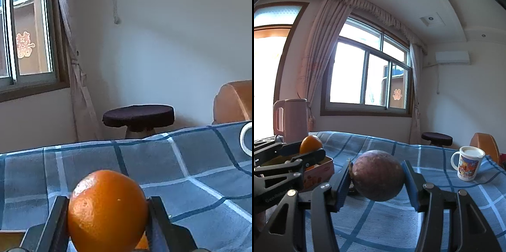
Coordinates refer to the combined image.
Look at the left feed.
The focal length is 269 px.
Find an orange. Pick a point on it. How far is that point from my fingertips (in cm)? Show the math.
Where the fingertips would meet: pixel (104, 204), depth ≈ 13.1 cm
Orange: pixel (107, 218), depth ≈ 9.7 cm
Forward = object depth − fingertip depth = 9.7 − 13.1 = -3.4 cm
Right of the fingertips ≈ 0.1 cm
Down from the fingertips ≈ -0.4 cm
Total distance = √(forward² + right² + down²) = √((-3.4)² + 0.1² + (-0.4)²) = 3.4 cm
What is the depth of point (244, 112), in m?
1.253
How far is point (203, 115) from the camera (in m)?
2.487
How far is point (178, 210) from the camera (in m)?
0.339
